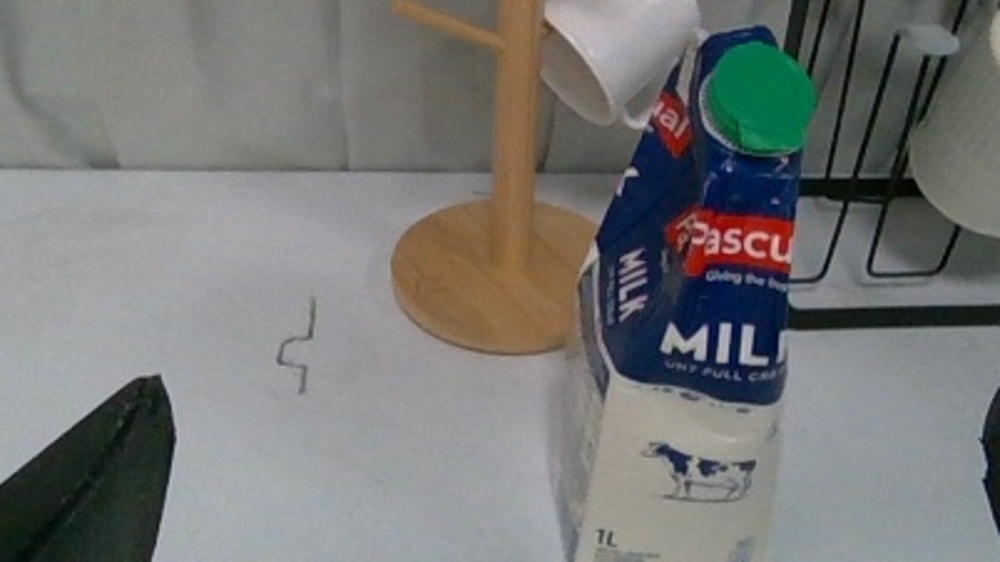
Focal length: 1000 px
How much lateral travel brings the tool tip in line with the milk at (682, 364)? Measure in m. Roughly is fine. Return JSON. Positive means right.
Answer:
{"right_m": 0.06}
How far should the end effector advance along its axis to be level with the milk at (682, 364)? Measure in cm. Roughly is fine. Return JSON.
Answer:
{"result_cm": 16}
